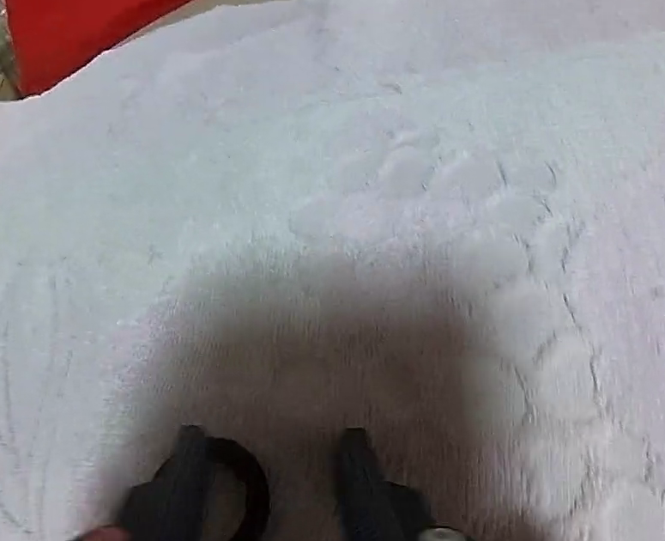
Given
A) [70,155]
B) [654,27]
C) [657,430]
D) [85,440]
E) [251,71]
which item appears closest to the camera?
[657,430]

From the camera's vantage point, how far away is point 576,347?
118 mm

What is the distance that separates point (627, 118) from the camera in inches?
5.94

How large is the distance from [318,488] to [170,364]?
0.062 metres

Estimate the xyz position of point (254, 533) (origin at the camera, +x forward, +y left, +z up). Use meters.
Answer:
(0.113, 0.017, -0.062)

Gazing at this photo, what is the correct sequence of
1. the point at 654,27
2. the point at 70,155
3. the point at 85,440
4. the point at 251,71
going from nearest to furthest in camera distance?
the point at 85,440 < the point at 654,27 < the point at 251,71 < the point at 70,155

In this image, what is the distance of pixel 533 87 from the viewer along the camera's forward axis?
0.173 meters

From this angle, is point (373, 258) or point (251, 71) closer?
point (373, 258)

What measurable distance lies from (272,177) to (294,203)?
0.063ft

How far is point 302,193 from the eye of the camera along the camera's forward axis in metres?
0.179

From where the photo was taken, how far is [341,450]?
111 mm

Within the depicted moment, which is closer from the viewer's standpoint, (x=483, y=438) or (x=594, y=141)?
(x=483, y=438)

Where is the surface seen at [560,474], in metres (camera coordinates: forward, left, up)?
(0.103, -0.052, -0.044)

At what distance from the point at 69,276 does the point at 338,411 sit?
0.450 ft

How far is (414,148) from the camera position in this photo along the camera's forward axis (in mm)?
174

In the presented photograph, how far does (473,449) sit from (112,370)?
0.374 feet

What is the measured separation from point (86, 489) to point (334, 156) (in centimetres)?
13.8

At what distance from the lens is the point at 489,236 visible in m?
0.144

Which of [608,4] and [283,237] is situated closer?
[283,237]

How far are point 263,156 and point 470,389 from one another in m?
0.121

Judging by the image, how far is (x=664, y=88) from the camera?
0.153 meters

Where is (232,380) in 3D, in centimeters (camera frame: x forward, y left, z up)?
(14.3, 2.7, -3.1)

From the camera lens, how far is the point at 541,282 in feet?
0.429
